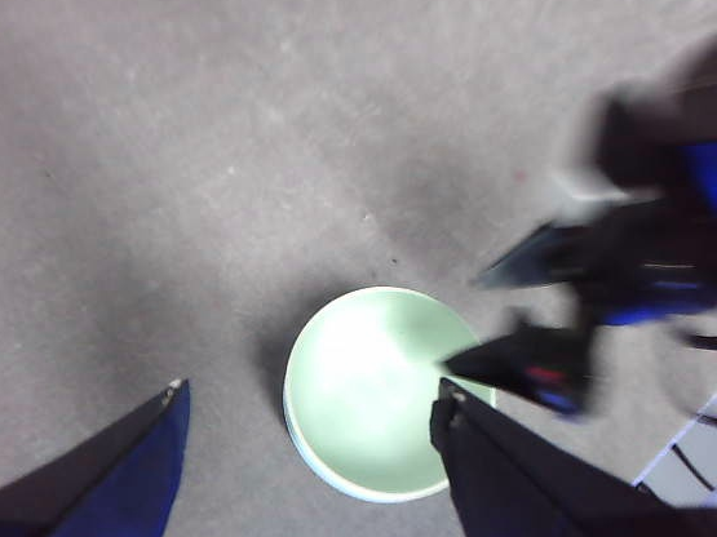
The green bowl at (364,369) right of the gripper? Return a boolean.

True

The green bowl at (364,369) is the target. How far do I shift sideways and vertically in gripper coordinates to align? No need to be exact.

It's 0.04 m to the right and 0.16 m down.

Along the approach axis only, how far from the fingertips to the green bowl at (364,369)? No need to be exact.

Looks like 0.29 m.

